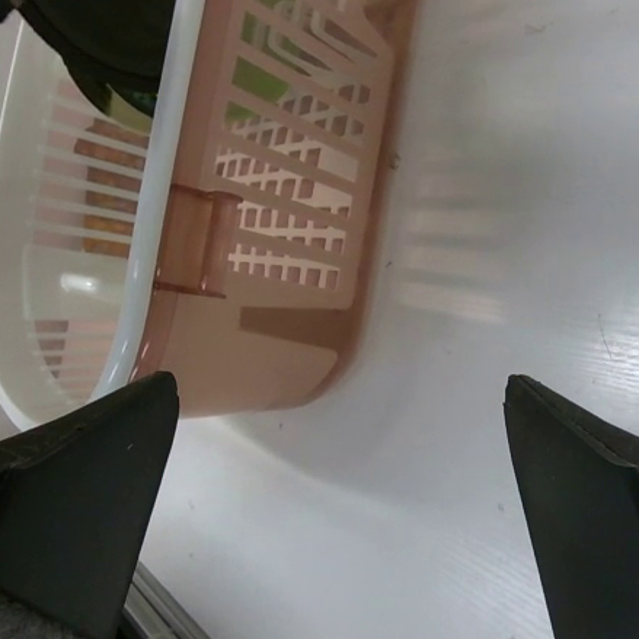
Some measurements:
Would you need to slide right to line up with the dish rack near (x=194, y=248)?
no
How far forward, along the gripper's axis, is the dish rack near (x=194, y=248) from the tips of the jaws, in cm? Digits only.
9.7
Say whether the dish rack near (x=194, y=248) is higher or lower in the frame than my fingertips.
higher
